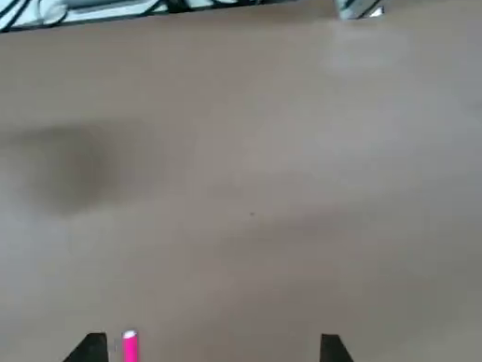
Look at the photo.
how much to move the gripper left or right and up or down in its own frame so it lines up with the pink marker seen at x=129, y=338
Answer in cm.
Left 14.6 cm, then down 15.3 cm.
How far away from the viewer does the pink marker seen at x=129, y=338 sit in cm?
Around 50.2 cm.
